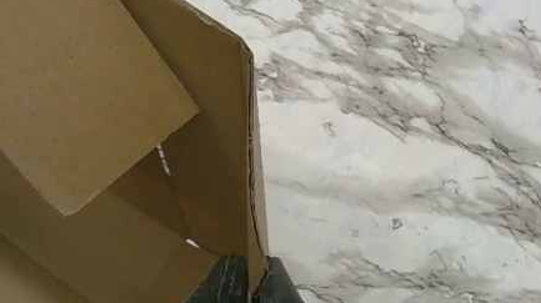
<question>Quick one: fingertip distance to the box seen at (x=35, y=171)?</question>
<answer>63 mm</answer>
